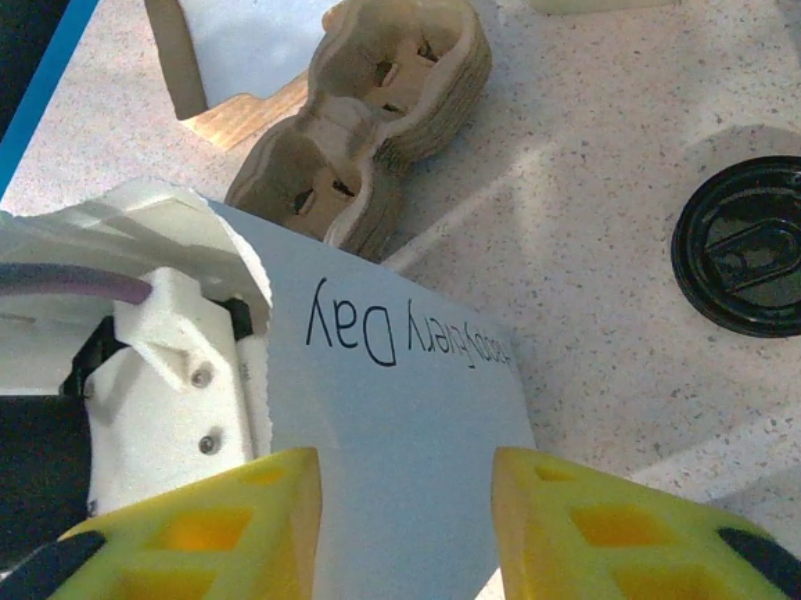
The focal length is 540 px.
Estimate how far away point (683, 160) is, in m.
0.330
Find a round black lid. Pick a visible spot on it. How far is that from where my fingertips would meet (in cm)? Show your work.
Where the fingertips would meet: pixel (405, 474), depth ≈ 9.3 cm
Round black lid: pixel (762, 247), depth ≈ 28.0 cm
Forward = object depth − fingertip depth = 28.0 − 9.3 = 18.7 cm
Right of the fingertips ≈ 18.9 cm
Down from the fingertips ≈ -4.8 cm
Distance = √(forward² + right² + down²) = √(18.7² + 18.9² + (-4.8)²) = 27.0 cm
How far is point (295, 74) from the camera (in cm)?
46.6
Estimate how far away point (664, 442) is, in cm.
30.2
